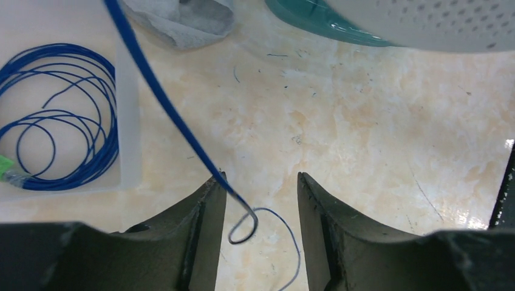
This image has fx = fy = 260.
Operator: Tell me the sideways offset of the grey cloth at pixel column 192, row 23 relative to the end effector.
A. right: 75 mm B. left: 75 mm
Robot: B
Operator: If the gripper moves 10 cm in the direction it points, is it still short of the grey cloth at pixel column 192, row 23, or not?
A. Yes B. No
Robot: A
